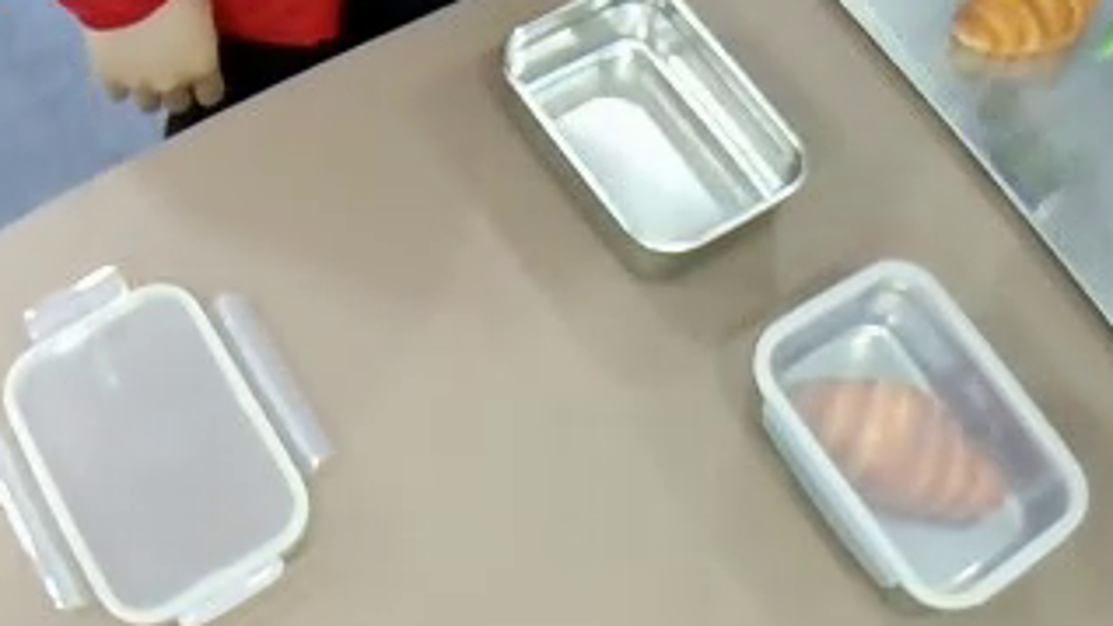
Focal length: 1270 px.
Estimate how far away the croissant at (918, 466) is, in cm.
75.8
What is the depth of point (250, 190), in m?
0.745
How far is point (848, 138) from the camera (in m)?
0.823
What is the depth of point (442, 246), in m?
0.751
